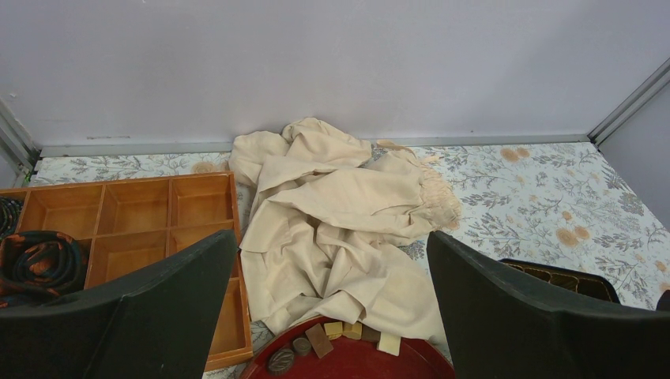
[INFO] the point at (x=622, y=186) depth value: 28.4 inches.
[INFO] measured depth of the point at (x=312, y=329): 16.4 inches.
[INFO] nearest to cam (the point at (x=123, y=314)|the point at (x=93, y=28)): The point at (x=123, y=314).
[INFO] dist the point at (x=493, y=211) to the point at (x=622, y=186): 13.7 inches.
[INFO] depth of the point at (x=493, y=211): 24.2 inches.
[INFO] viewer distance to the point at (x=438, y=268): 5.3 inches.
